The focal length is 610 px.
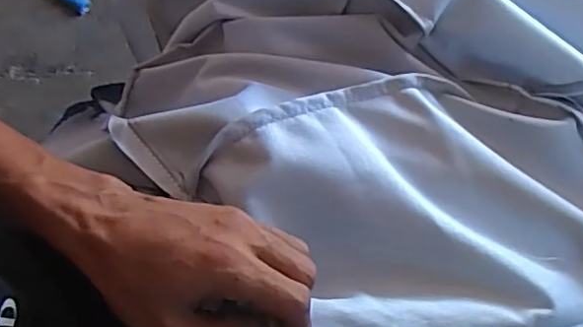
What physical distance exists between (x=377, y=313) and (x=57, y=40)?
46.30 inches

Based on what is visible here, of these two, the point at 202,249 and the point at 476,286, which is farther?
the point at 476,286

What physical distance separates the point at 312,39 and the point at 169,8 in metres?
0.262

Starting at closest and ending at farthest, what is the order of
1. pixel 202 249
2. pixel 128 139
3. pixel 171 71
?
pixel 202 249 → pixel 128 139 → pixel 171 71

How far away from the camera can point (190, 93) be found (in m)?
0.515

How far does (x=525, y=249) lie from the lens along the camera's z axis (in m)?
0.446

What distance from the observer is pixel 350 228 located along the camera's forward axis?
429 millimetres

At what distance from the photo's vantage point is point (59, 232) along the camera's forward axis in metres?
0.343

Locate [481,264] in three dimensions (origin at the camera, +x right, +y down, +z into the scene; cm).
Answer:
(13.1, 6.9, 42.3)

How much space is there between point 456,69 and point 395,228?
16.8 cm

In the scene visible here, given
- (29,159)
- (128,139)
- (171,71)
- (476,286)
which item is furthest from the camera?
(171,71)

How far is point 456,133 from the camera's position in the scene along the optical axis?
0.456 metres

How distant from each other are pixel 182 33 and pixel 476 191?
28.5 centimetres

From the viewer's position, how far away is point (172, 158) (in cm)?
46.2

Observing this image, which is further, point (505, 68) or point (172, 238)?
point (505, 68)

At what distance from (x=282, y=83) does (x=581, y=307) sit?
0.898 ft

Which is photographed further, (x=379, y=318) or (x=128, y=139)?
(x=128, y=139)

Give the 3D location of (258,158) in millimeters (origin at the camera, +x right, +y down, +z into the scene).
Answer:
(-22, -4, 421)

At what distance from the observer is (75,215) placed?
0.344m

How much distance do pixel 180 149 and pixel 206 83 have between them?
76 millimetres

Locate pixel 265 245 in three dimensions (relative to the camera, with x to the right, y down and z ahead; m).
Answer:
(-0.014, 0.046, 0.345)

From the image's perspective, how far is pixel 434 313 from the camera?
0.404 meters

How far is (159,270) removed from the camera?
1.062ft
